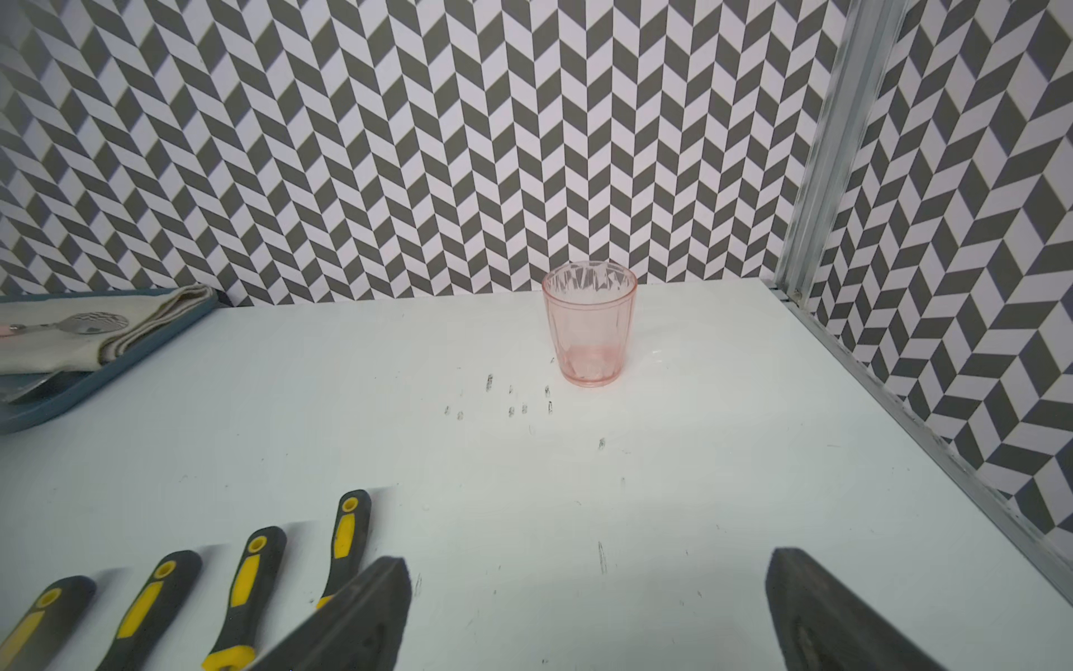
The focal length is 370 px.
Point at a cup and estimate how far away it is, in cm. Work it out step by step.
Position in the image: (590, 331)
Edge pixels: (549, 324), (631, 324)
Size in the image = 631 − 549 = 82 px
Real size ≈ 6.1 cm
Depth = focal length × real size ÷ size in the image = 370 × 6.1 ÷ 82 = 27.5 cm
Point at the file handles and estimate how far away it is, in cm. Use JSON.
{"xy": [247, 574], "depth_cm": 19.1}
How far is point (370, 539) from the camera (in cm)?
21.8
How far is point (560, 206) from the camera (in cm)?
42.9
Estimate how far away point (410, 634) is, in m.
0.180
